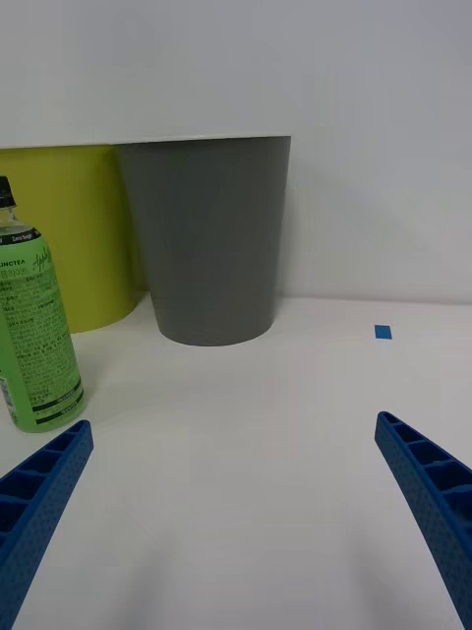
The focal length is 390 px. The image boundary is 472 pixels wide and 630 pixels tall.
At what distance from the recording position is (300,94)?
1.574 feet

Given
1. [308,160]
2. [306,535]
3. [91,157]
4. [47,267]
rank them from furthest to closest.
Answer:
[308,160] > [91,157] > [47,267] > [306,535]

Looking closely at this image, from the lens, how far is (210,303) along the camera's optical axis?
1.436ft

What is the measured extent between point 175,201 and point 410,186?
31.9 centimetres

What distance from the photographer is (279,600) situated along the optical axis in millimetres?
203

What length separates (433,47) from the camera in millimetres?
434

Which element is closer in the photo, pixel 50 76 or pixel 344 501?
pixel 344 501

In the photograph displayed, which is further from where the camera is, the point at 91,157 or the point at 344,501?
the point at 91,157

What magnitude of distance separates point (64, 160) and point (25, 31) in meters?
0.255

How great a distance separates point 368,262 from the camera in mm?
558

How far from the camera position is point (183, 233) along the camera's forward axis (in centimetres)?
39.9

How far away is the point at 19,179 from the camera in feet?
1.341

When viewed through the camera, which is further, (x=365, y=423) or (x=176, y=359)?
(x=176, y=359)

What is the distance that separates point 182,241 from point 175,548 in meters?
0.279

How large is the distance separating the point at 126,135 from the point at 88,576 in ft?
1.722

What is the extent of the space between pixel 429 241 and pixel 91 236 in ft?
1.463

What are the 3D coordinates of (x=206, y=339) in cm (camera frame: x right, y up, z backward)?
(-3.0, -2.5, -46.0)

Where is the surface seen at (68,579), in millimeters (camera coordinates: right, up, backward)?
(-93, -149, -218)

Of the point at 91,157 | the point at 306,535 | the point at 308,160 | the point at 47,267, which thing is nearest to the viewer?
the point at 306,535

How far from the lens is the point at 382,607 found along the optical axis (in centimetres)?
19.8

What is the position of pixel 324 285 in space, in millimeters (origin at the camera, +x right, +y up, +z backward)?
(141, 48, -587)

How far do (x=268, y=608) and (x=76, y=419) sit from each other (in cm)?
22.7

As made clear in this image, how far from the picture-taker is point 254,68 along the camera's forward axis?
1.565ft
